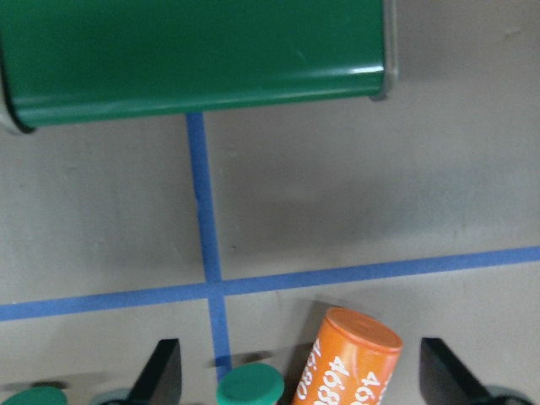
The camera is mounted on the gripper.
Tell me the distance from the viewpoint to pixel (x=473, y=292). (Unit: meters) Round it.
0.25
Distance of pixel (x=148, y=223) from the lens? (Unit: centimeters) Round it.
23
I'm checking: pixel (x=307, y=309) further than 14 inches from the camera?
no
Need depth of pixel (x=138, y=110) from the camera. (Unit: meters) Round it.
0.16
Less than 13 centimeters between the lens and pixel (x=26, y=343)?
no
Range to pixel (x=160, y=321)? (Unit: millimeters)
239
